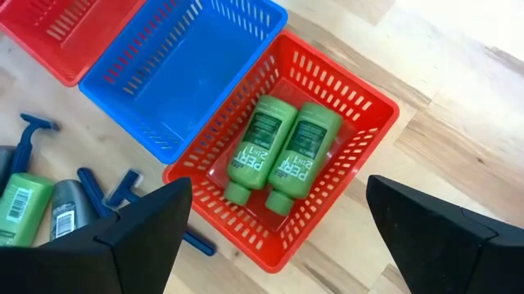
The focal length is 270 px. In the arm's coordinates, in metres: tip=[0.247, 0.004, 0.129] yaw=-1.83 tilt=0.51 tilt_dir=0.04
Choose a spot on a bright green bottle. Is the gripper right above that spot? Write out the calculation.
Bright green bottle: at (26, 197)
Where the gripper would land: (297, 186)
Gap right in the image ≈ -0.252 m
Gap up in the image ≈ -0.013 m
Image right, in the arm's axes = (cos(yaw), sin(yaw)) = (cos(-1.83), sin(-1.83)) = (-0.256, -0.967)
Image up, in the arm's axes = (-sin(yaw), cos(yaw)) = (0.967, -0.256)
Move = gap right × image right + gap up × image up = -0.252 × (-0.256, -0.967) + (-0.013) × (0.967, -0.256) = (0.052, 0.247) m
New position = tip + move = (0.247, 0.004) + (0.052, 0.247) = (0.299, 0.251) m
Distance to move = √(0.052² + 0.247²) = 0.252 m
Lined up (within 0.02 m)? 0.252 ≥ 0.02, so no
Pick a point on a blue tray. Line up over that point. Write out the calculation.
Blue tray: at (164, 76)
Where the gripper would land: (297, 186)
Gap right in the image ≈ -0.134 m
Gap up in the image ≈ 0.109 m
Image right, in the arm's axes = (cos(yaw), sin(yaw)) = (cos(-1.83), sin(-1.83)) = (-0.256, -0.967)
Image up, in the arm's axes = (-sin(yaw), cos(yaw)) = (0.967, -0.256)
Move = gap right × image right + gap up × image up = -0.134 × (-0.256, -0.967) + 0.109 × (0.967, -0.256) = (0.140, 0.102) m
New position = tip + move = (0.247, 0.004) + (0.140, 0.102) = (0.387, 0.106) m
Distance to move = √(0.140² + 0.102²) = 0.173 m
Lined up before moving (within 0.02 m)? 0.173 ≥ 0.02, so no
